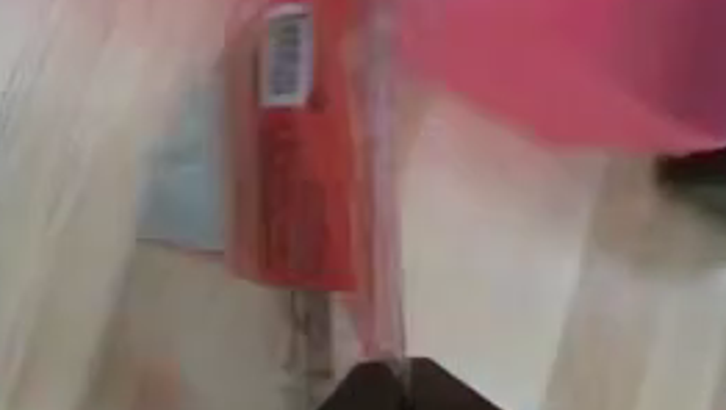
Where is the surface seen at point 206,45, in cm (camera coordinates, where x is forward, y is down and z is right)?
(27.7, -4.9, -4.8)

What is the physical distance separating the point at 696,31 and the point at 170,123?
0.631 ft

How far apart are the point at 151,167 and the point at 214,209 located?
23 mm

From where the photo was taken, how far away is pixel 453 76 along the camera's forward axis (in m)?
0.303

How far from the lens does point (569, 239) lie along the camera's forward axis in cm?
34.8

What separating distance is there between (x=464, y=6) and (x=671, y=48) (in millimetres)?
122

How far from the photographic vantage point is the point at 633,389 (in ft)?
1.178

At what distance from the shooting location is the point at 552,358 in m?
0.339

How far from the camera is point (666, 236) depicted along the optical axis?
0.376 metres

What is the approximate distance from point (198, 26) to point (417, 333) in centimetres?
12.5

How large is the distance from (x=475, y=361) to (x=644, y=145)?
0.095 m

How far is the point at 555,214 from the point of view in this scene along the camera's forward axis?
34.5cm

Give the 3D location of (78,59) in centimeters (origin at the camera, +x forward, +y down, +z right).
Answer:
(25.6, -4.2, -8.2)

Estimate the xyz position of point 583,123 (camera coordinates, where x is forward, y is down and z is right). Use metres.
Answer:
(0.309, -0.027, 0.074)

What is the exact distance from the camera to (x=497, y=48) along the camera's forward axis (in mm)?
272

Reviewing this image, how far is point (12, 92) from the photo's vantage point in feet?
0.804

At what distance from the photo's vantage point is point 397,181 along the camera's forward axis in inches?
12.17
